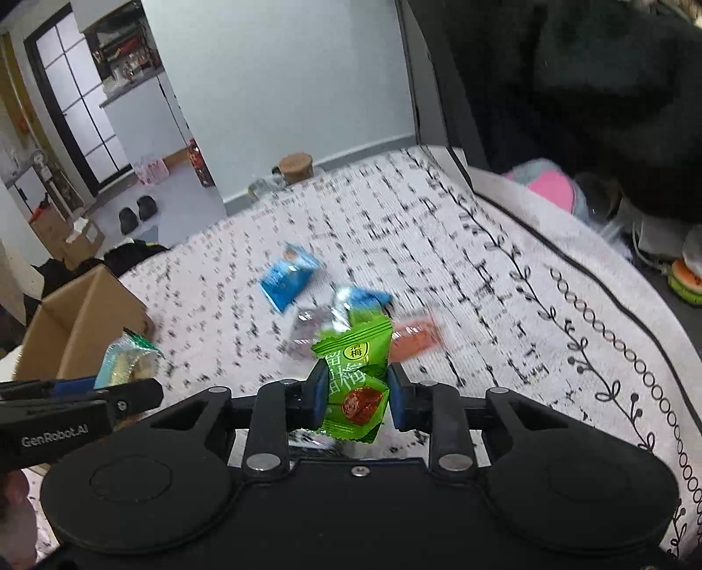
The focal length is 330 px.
The box at (83, 324) — depth?
A. 4.7 inches
B. 14.9 inches
C. 26.4 inches
D. 8.4 inches
D
Distance from camera: which is greater, point (96, 197) or the small green plum candy wrapper at (355, 376)?
A. point (96, 197)
B. the small green plum candy wrapper at (355, 376)
A
Where along the depth axis is point (180, 169), counting from the camera?
A. 78.2 inches
B. 143.9 inches
C. 23.1 inches
D. 42.5 inches
A
